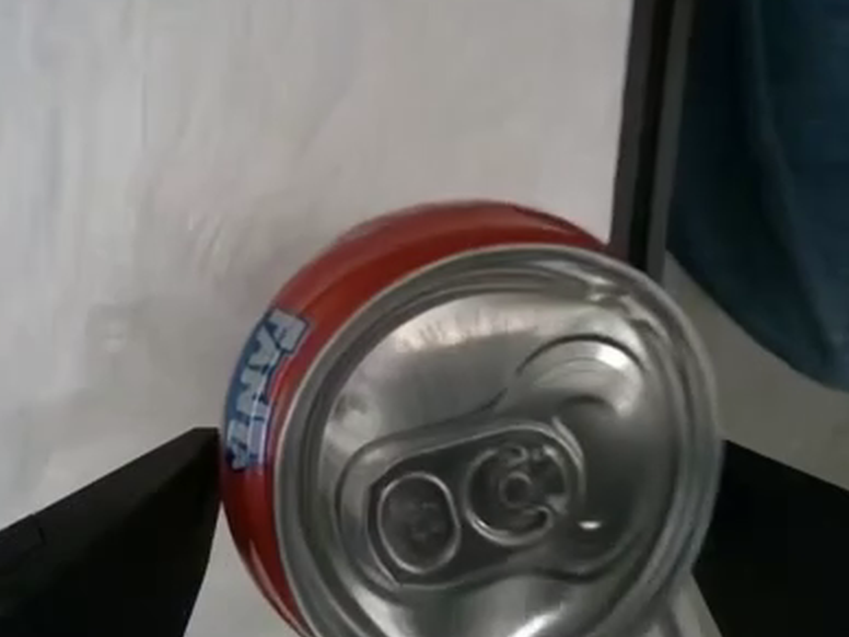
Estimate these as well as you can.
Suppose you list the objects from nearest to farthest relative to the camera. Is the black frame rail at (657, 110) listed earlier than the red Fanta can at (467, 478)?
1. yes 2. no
2. no
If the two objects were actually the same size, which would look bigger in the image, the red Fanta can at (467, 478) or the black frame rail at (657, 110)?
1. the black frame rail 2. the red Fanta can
2. the red Fanta can
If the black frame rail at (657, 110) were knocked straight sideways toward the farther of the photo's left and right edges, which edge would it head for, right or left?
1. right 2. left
2. left
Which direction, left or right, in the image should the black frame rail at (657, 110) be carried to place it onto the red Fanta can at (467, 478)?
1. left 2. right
1. left
